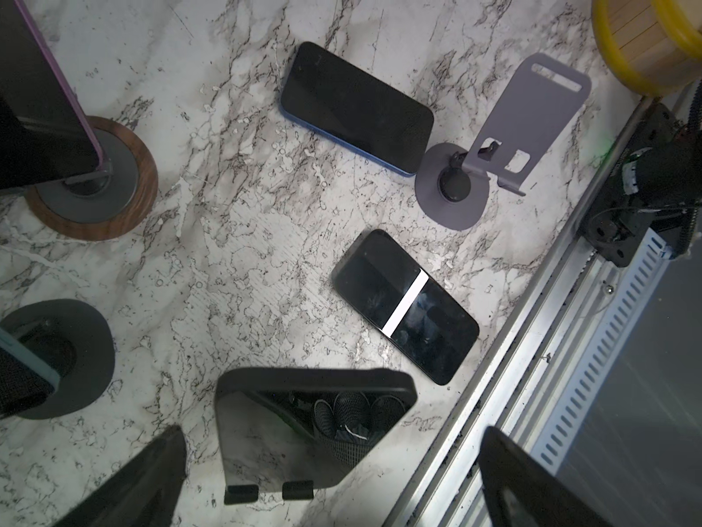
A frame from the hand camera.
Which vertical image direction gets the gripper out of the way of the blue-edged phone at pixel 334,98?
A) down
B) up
A
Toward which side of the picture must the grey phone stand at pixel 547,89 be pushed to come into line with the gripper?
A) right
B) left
B
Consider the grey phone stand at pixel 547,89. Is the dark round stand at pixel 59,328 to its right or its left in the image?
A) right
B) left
B
